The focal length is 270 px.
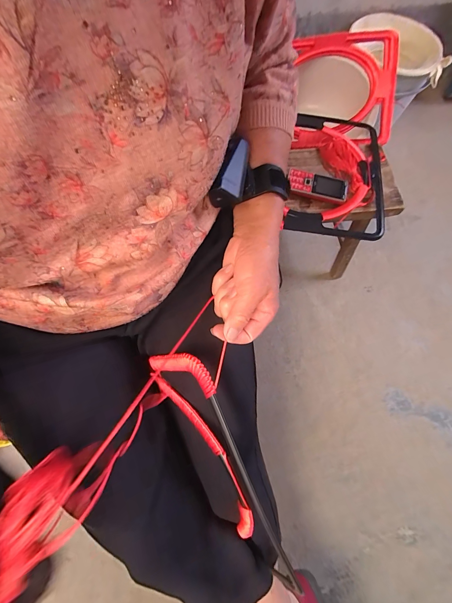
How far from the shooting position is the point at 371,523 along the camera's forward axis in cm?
68.8

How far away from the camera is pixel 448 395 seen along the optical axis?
2.628 ft

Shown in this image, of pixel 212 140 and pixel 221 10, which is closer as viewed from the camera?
pixel 221 10

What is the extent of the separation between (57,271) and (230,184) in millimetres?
174

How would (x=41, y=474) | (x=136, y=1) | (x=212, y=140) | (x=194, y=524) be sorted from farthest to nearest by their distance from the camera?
(x=194, y=524), (x=41, y=474), (x=212, y=140), (x=136, y=1)

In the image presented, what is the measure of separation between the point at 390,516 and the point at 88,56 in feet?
3.28

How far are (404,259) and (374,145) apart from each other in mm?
476

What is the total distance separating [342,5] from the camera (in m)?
0.82

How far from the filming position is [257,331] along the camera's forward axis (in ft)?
1.01

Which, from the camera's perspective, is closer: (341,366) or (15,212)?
(15,212)

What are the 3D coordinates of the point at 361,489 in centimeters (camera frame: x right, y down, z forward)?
(35.6, 49.1, 71.6)

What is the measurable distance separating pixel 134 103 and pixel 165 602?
0.97m

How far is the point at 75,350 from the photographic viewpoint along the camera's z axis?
12.16 inches

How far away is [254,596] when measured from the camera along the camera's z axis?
39.4 centimetres

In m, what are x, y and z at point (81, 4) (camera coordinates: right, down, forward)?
(-0.071, -0.146, 0.135)

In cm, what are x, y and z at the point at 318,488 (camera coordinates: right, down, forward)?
(23.8, 48.0, 70.4)

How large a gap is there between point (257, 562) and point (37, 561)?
29.6 cm

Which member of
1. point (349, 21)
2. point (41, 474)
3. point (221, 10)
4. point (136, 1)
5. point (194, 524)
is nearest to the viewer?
point (136, 1)

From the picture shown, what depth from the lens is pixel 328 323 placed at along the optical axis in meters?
0.84

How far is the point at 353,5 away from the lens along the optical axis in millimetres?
830

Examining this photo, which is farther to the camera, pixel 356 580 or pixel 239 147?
pixel 356 580

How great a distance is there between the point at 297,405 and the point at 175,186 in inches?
27.99

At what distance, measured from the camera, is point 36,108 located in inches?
5.68
